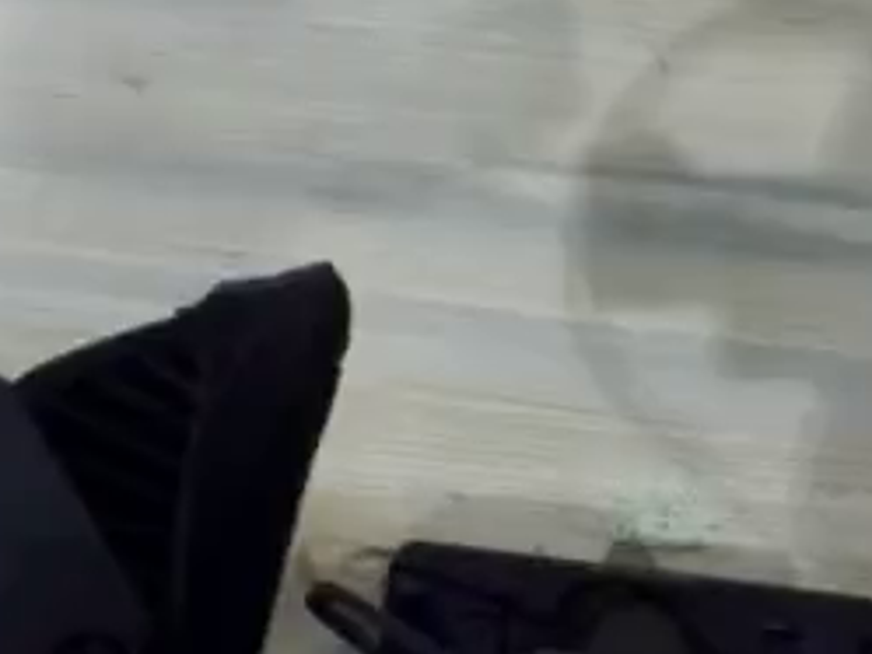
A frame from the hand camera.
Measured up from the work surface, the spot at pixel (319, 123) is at 0 mm.
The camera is 487 mm above the work surface.
